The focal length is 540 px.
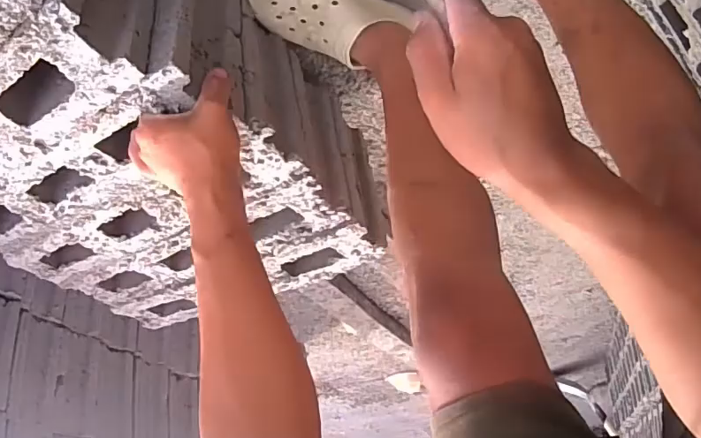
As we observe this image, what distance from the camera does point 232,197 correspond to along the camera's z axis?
1.297 ft

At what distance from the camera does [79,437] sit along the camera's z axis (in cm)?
85.3

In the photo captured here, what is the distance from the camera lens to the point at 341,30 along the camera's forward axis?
589 millimetres

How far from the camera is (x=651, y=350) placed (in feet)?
0.793

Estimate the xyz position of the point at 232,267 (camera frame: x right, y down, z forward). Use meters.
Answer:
(-0.079, 0.033, 0.359)

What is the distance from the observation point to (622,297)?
251 mm

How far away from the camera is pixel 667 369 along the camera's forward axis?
235 mm

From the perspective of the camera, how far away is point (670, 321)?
228 millimetres

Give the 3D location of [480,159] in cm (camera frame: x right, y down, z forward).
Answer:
(6.9, -3.1, 27.9)

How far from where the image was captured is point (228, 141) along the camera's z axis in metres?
0.401

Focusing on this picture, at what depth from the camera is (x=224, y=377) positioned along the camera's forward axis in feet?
1.078
